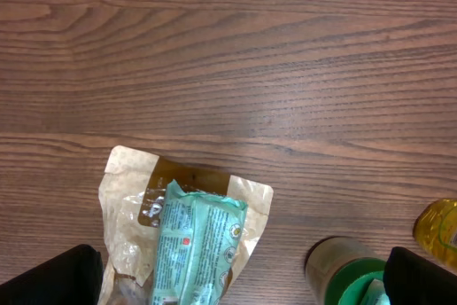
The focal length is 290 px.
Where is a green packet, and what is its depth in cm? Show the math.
Location: (202, 216)
Edge pixels: (158, 247), (231, 266)
Apparent span = √((231 - 158)² + (266 - 247)²) = 75 px
True span ≈ 6.1 cm
Depth = focal length · true span / apparent span = 290 · 6.1 / 75 = 23.6 cm
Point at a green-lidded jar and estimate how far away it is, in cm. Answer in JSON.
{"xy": [344, 265], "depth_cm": 21.6}
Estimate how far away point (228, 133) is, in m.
0.276
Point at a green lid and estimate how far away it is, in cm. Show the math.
Location: (350, 283)
Edge pixels: (337, 274), (362, 295)
Apparent span = √((362 - 337)² + (295 - 274)²) = 33 px
True span ≈ 2.2 cm
Depth = focal length · true span / apparent span = 290 · 2.2 / 33 = 19.3 cm
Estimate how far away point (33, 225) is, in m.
0.275
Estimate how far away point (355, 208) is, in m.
0.278
